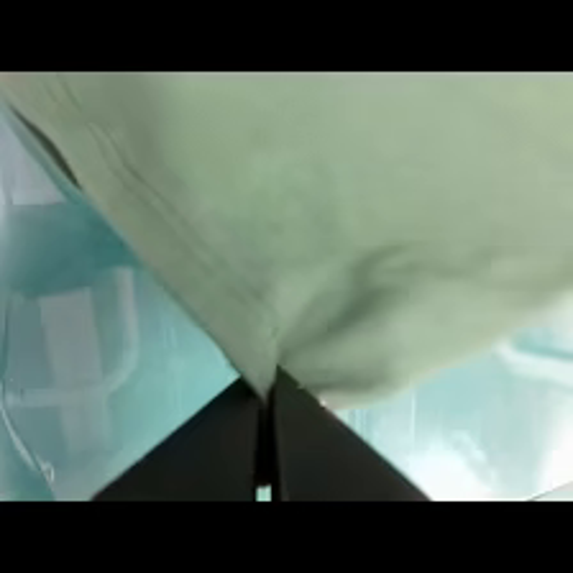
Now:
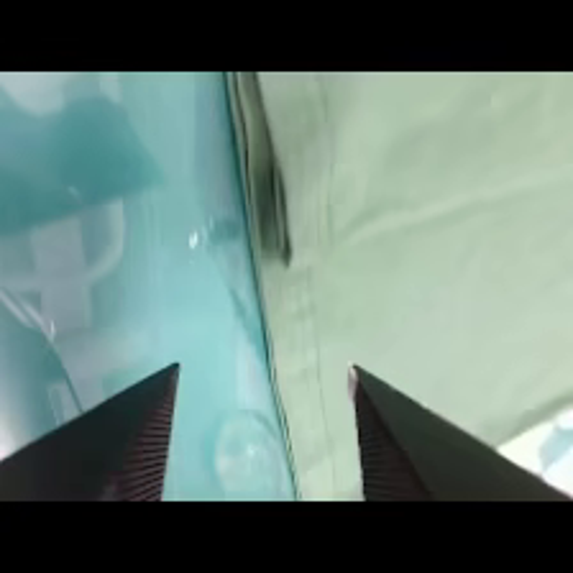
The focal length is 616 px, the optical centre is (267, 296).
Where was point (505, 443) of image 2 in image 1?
[446, 379]
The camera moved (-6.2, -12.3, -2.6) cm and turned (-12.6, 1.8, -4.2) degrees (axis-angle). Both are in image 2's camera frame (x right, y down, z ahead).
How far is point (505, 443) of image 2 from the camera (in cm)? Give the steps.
In image 1: (446, 379)
Lens distortion: small
Corrected for the turn = (446, 379) rotated by (12.6, -1.8, 4.2) degrees = (422, 255)
Parallax in y = 255 - 443 = -188 px
Pixels from centre = 255 - 296 = -41 px
Depth = (focal length · move down - pixels from centre · move ahead) / parallax = (616 · (-12.3) - (-41) · (-2.6)) / (-188) = (-7576.8 - 106.6) / (-188) = -7683.4 / (-188) = 40.9 cm
